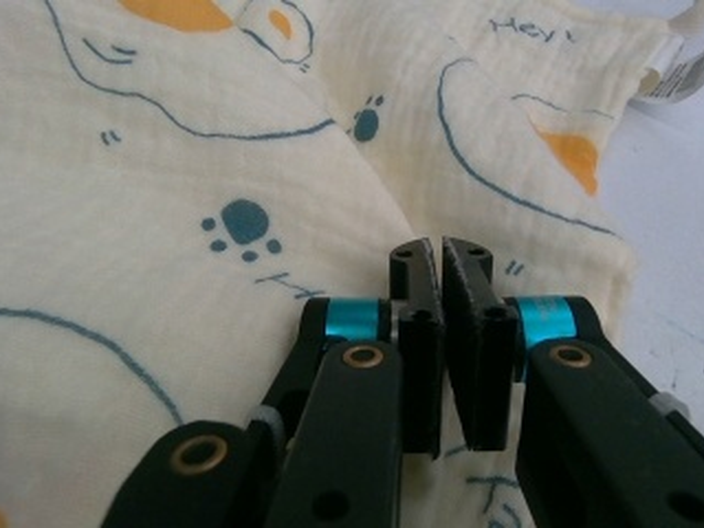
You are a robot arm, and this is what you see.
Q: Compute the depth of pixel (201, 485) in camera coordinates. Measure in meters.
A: 0.052 m
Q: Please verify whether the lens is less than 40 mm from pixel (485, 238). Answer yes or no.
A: no
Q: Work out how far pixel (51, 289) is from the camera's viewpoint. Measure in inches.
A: 3.7 in
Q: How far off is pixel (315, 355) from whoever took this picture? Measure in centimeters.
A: 7.7 cm
